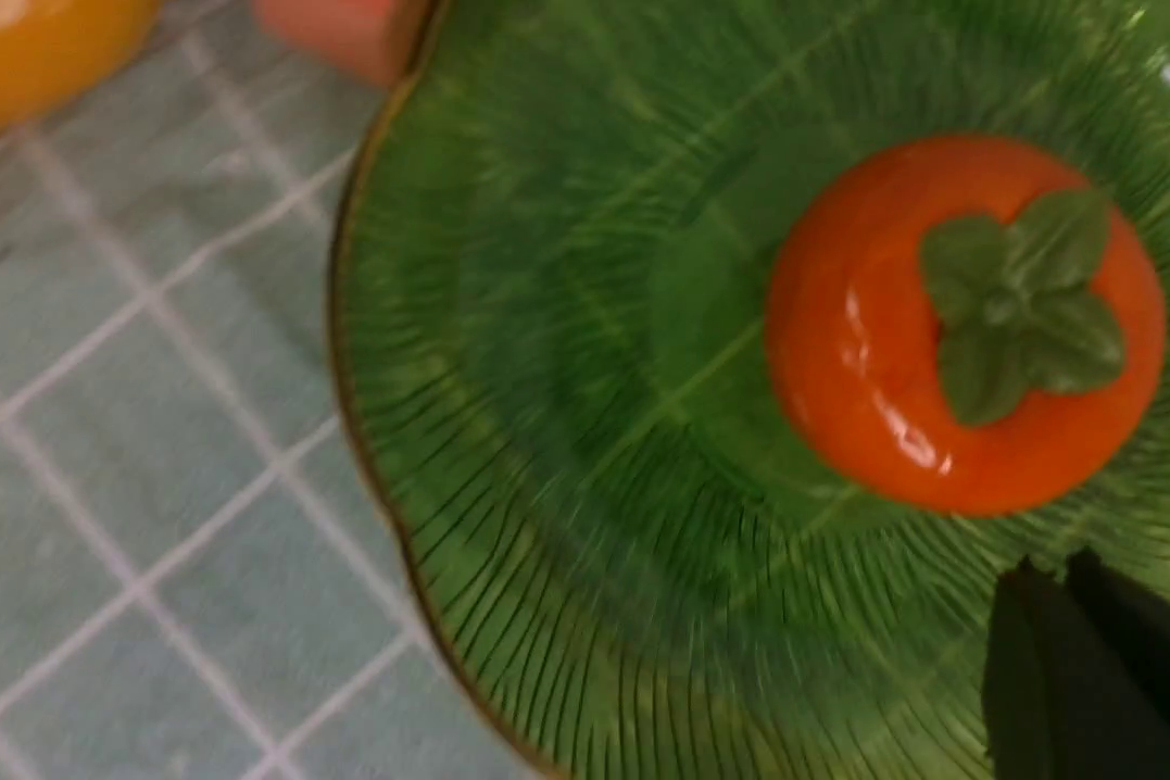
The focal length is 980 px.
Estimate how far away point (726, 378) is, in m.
0.26
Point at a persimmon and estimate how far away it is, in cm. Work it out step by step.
Pixel: (967, 309)
Edge pixels: (823, 192), (1104, 463)
Apparent span = sqrt((1104 - 823)^2 + (463 - 192)^2) = 390 px
Physical span ≈ 8.7 cm
Distance from the camera = focal length * physical span / apparent span = 980 * 8.7 / 390 = 21.9 cm
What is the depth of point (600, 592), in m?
0.24
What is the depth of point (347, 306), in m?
0.21
